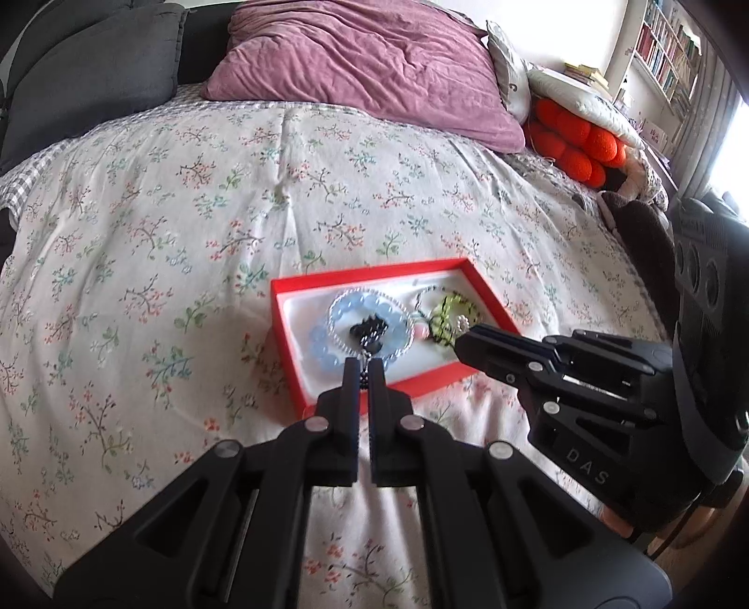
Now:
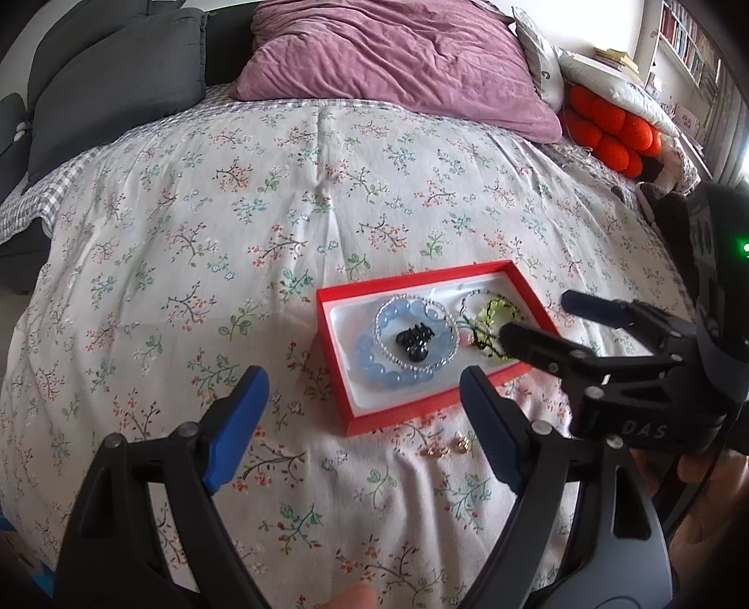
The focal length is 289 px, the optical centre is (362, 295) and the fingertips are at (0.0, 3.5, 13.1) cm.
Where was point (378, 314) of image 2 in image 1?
[331, 306]
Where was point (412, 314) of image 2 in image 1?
[366, 307]
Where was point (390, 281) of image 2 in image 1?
[345, 274]
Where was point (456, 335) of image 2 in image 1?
[410, 329]
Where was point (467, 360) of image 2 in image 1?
[422, 352]
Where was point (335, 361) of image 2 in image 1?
[288, 350]
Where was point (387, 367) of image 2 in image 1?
[340, 357]
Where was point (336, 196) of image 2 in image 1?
[296, 195]
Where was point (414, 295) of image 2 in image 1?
[368, 289]
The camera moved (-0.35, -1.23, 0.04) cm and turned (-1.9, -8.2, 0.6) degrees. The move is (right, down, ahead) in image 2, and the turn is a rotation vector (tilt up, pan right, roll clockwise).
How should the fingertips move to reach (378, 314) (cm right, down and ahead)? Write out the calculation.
Match in image 1: (331, 306)
Lens distortion: small
With the camera's turn undone = (331, 306) rotated by (1.9, 8.2, -0.6) degrees = (373, 296)
Disparity in y = 296 - 314 = -18 px
Pixels from centre = 296 - 295 = 1 px
Depth = (focal length * move down - pixels from centre * move ahead) / disparity = (289 * (-1.23) - 1 * 0.04) / (-18) = (-355.47 - 0.04) / (-18) = -355.51 / (-18) = 19.8 cm
Right of the camera = (x - centre x) * depth / focal length = (378 - 362) * 19.8 / 289 = 1.1 cm
Down from the camera = (y - centre y) * depth / focal length = (314 - 295) * 19.8 / 289 = 1.3 cm
Offset = (right, down, depth) - fingertips = (1.1, 1.3, 19.8) - (0.0, 3.5, 13.1) = (1.1, -2.2, 6.7) cm
Between the fingers? no
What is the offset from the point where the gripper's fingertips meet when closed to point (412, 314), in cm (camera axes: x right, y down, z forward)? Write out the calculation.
Match in image 1: (366, 307)
Lens distortion: small
With the camera's turn undone = (366, 307) rotated by (1.9, 8.2, -0.6) degrees = (408, 297)
Disparity in y = 297 - 314 = -17 px
Pixels from centre = 297 - 295 = 2 px
Depth = (focal length * move down - pixels from centre * move ahead) / disparity = (289 * (-1.23) - 2 * 0.04) / (-17) = (-355.47 - 0.08) / (-17) = -355.55 / (-17) = 20.9 cm
Right of the camera = (x - centre x) * depth / focal length = (412 - 362) * 20.9 / 289 = 3.6 cm
Down from the camera = (y - centre y) * depth / focal length = (314 - 295) * 20.9 / 289 = 1.4 cm
Offset = (right, down, depth) - fingertips = (3.6, 1.4, 20.9) - (0.0, 3.5, 13.1) = (3.6, -2.1, 7.8) cm
Between the fingers? no
